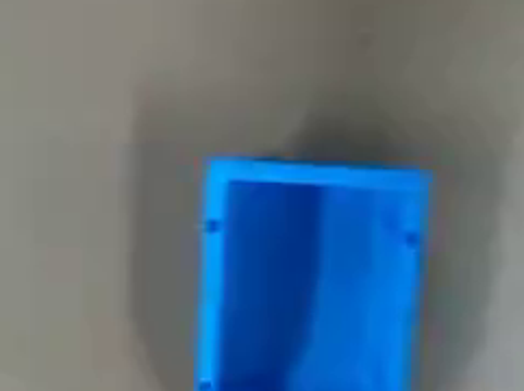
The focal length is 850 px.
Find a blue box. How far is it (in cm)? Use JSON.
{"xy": [309, 248], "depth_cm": 51.4}
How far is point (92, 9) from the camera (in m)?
0.503
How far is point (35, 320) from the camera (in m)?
0.536
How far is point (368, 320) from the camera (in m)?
0.518
